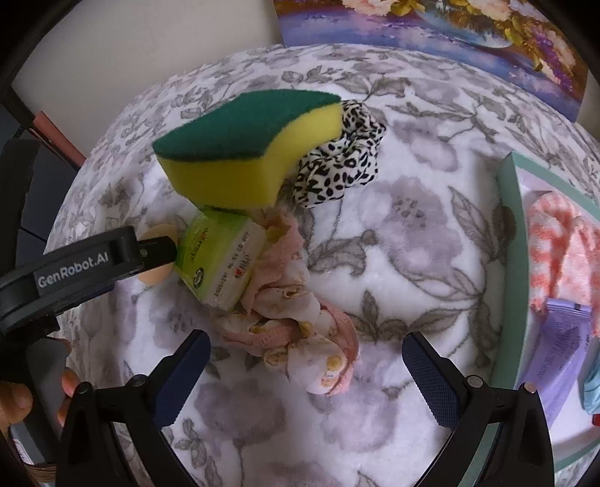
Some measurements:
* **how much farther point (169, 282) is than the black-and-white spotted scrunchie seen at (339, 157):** 4 cm
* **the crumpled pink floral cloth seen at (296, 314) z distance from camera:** 11 cm
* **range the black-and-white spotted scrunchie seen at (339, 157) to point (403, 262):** 7 cm
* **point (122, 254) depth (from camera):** 8 cm
